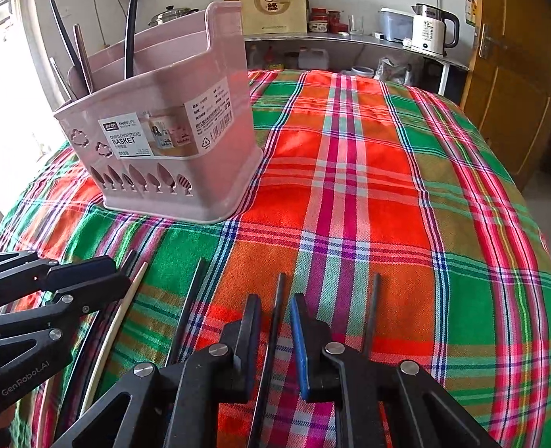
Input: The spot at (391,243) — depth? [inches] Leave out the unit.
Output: 5.5
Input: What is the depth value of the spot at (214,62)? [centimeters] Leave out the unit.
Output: 10.9
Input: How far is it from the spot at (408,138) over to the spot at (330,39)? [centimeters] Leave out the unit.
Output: 84.0
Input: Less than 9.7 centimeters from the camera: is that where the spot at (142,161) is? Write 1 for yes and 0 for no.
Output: 0
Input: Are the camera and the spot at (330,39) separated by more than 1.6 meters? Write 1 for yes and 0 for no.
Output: 0
